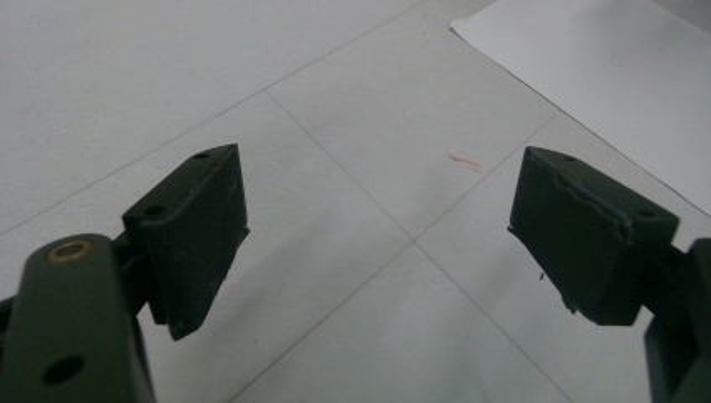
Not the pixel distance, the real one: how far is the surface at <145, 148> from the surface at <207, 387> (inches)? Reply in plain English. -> The real-world distance between the surface at <145, 148> and the surface at <207, 387> is approximately 3.6 inches.
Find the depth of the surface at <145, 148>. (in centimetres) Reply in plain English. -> In camera coordinates, the surface at <145, 148> has a depth of 14.2 centimetres.
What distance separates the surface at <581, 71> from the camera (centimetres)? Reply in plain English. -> The surface at <581, 71> sits 17.6 centimetres from the camera.
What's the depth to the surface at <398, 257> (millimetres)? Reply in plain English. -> Along the camera's viewing axis, the surface at <398, 257> is 128 millimetres out.
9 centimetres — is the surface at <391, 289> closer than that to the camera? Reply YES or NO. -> NO
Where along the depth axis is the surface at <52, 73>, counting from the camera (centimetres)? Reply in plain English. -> From where the picture was taken, the surface at <52, 73> is about 15.7 centimetres away.
